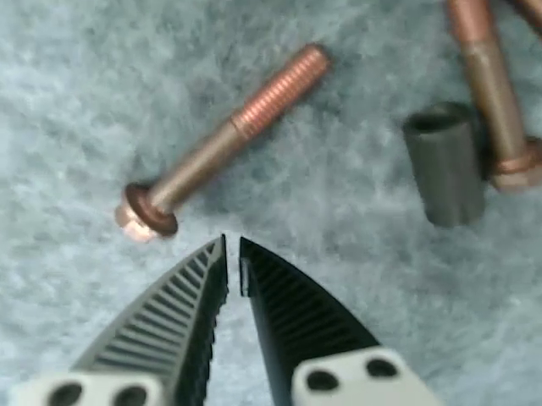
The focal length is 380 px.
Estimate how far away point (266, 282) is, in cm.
10.7
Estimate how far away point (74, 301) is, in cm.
14.6
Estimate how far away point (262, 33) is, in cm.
10.1
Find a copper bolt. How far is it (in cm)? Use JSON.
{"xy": [224, 139], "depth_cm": 11.1}
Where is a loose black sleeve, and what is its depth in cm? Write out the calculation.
Pixel: (445, 165)
Endpoints: (432, 105), (462, 224)
Span in the image = √((462 − 432)² + (224 − 105)²) = 123 px
Physical span ≈ 3.7 cm
Distance = focal length × physical span ÷ span in the image = 380 × 3.7 ÷ 123 = 11.4 cm
